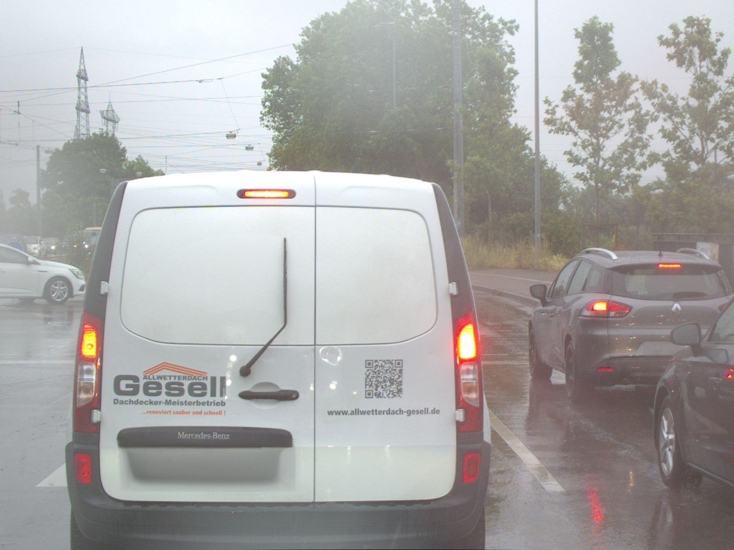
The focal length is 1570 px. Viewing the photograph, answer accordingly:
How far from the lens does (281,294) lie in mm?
6162

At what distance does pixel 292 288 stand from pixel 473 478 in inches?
40.2

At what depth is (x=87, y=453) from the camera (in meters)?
6.19

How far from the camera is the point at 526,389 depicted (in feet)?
20.6

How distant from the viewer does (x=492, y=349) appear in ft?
20.7

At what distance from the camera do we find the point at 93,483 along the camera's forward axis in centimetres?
614

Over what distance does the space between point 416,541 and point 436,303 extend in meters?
0.93

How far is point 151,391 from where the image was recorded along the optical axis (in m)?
6.19

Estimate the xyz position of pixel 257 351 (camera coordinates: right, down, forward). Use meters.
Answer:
(-0.43, 0.30, 6.19)

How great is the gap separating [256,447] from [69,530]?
0.78 m

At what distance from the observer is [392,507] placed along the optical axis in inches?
243

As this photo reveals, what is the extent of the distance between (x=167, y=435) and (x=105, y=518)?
399mm

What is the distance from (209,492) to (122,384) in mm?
548

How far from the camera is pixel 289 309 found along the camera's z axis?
616 cm

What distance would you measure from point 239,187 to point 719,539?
3.55 m

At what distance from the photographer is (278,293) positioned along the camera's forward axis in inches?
244

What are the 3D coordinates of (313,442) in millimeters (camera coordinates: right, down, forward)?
(-211, 650, 6148)

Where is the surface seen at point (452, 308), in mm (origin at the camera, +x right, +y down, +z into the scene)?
(338, 131, 6230)
